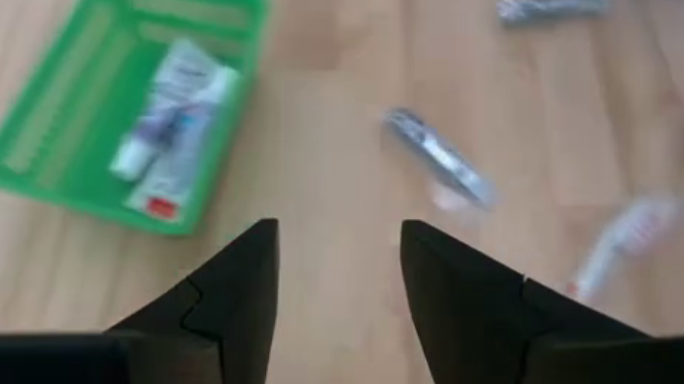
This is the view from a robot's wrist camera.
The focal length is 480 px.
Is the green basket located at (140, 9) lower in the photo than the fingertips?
No.
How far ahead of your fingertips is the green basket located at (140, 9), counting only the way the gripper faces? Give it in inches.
The green basket located at (140, 9) is 8.6 inches ahead.
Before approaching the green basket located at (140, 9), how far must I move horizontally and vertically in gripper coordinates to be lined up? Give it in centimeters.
To center the green basket located at (140, 9) on the tool axis, the gripper moves 11.2 centimeters left and 4.3 centimeters up.
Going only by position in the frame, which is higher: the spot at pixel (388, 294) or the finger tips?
In the frame, the finger tips appear higher than the spot at pixel (388, 294).
